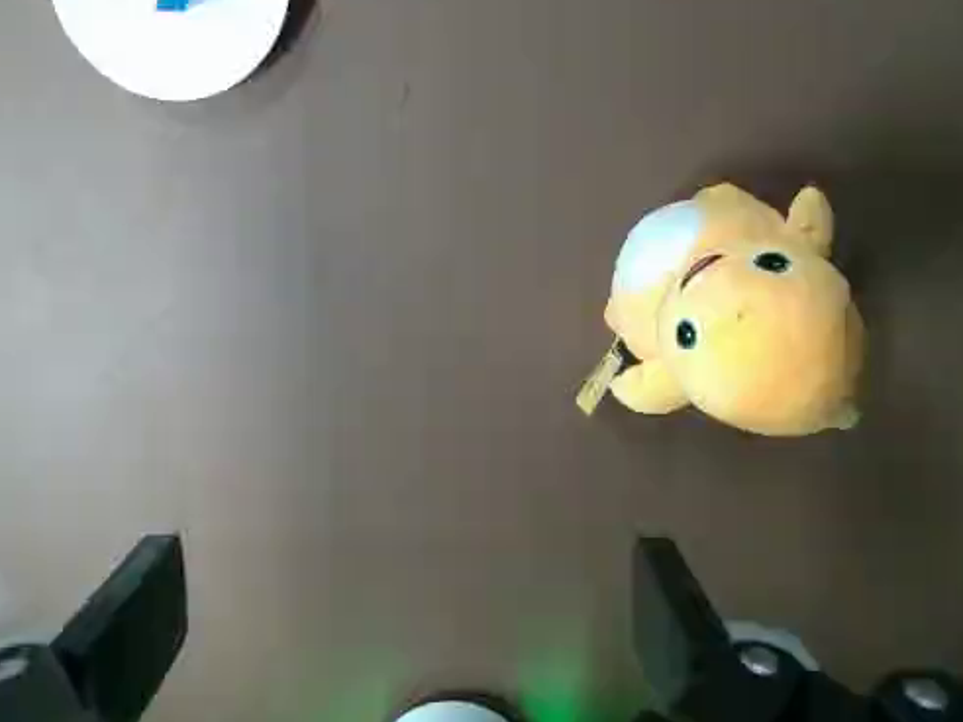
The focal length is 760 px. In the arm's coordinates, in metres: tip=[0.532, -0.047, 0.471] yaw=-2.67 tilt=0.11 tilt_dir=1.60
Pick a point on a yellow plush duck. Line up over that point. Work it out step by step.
Yellow plush duck: pixel (734, 314)
Spot straight below the gripper: (476, 217)
Gap right in the picture ≈ 0.143 m
Gap up in the picture ≈ -0.023 m
Picture right, in the arm's axes = (cos(yaw), sin(yaw)) = (cos(-2.67), sin(-2.67)) = (-0.891, -0.454)
Picture up, in the arm's axes = (-sin(yaw), cos(yaw)) = (0.454, -0.891)
Move = gap right × picture right + gap up × picture up = 0.143 × (-0.891, -0.454) + (-0.023) × (0.454, -0.891) = (-0.138, -0.044) m
Goal = tip + move = (0.532, -0.047) + (-0.138, -0.044) = (0.394, -0.091) m
Distance to move = √((-0.138)² + (-0.044)²) = 0.145 m
Lined up before the move (within 0.02 m)? 0.145 ≥ 0.02, so no
